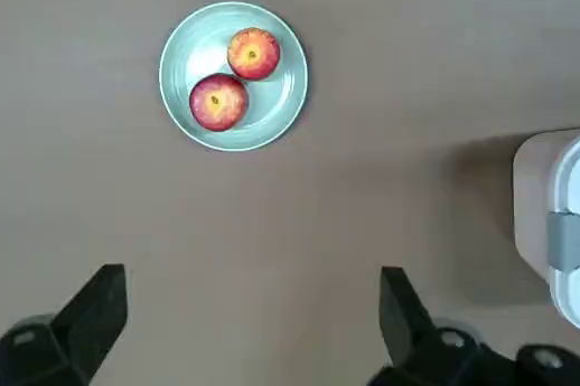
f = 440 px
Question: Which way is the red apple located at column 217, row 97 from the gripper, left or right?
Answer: left

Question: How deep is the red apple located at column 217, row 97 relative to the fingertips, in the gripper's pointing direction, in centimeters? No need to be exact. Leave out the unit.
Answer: 40

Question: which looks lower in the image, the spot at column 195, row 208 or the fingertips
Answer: the fingertips

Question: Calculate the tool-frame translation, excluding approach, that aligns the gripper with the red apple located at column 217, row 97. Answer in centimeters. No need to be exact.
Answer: 7 left / 4 up

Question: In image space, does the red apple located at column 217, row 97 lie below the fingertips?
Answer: no

